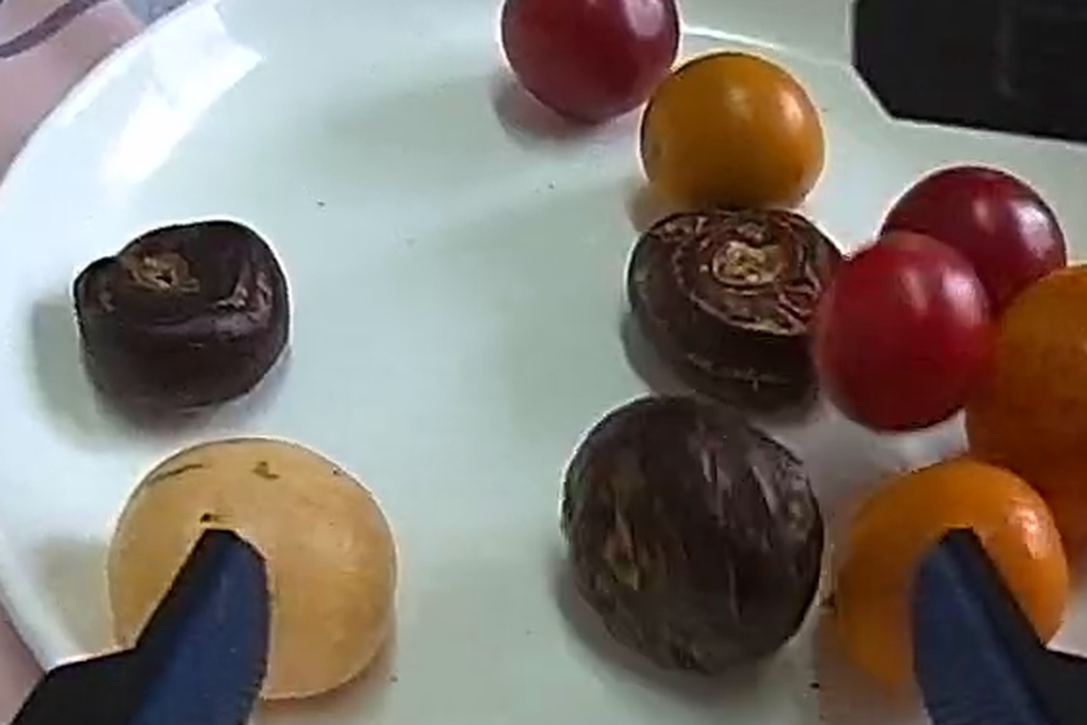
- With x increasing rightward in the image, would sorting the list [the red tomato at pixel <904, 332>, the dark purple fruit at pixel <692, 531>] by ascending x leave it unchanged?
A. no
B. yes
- A. no
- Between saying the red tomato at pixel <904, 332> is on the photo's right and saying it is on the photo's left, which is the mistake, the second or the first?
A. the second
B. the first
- A. the second
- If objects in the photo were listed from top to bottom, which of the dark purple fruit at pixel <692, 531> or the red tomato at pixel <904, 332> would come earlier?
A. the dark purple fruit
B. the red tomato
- B. the red tomato
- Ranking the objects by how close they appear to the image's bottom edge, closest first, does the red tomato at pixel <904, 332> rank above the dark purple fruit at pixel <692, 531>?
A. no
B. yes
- A. no
